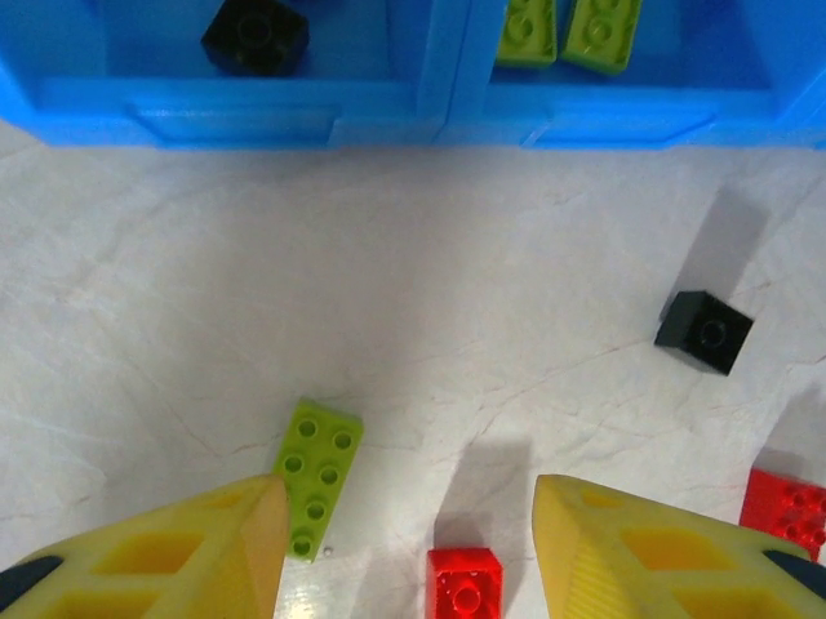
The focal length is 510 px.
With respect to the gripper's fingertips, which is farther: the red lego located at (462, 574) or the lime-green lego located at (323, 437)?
red lego
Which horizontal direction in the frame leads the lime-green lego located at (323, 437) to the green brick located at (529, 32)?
right
